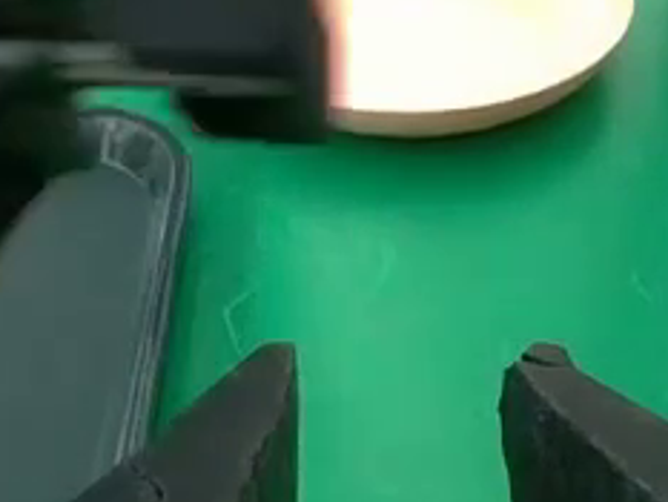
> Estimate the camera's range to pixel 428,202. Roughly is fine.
48 cm.
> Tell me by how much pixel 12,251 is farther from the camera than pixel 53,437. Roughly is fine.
8 cm.
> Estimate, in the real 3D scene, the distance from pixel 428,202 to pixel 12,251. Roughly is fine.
21 cm.
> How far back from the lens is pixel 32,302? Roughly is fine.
43 cm.
